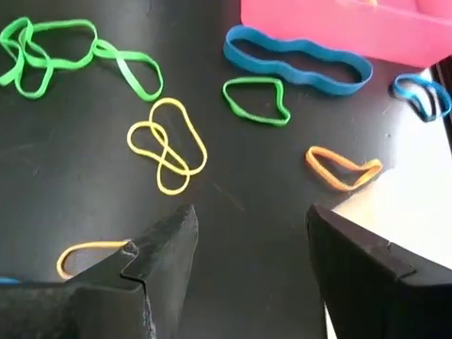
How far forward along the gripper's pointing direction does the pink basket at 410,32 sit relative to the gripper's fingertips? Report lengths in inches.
9.3 inches
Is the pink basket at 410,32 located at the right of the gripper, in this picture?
yes
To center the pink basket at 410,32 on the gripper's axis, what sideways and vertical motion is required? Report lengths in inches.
right: 6.8 inches, up: 3.0 inches
